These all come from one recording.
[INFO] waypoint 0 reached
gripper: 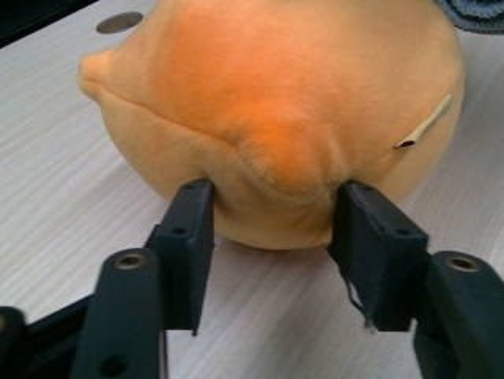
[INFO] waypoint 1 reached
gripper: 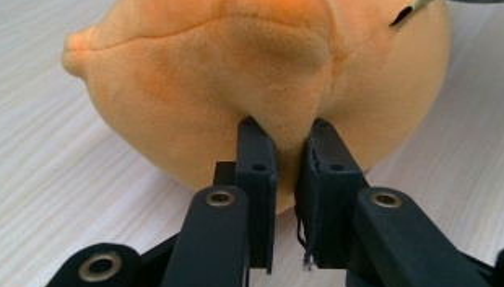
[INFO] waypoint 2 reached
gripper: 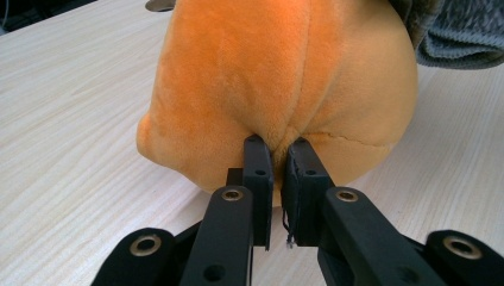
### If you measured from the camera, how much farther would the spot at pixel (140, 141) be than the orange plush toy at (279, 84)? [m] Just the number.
0.031

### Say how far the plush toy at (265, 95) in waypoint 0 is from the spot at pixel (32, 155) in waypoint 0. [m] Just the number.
0.188

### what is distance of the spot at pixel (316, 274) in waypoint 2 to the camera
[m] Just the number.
0.140

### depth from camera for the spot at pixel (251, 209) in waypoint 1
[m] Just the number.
0.079

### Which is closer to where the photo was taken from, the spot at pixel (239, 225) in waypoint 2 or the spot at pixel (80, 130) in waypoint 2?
spot at pixel (239, 225) in waypoint 2

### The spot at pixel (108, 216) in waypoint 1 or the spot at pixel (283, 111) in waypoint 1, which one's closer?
spot at pixel (283, 111) in waypoint 1

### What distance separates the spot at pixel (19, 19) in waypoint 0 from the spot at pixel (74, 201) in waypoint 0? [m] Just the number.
1.181

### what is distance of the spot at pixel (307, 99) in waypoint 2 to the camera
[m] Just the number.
0.093

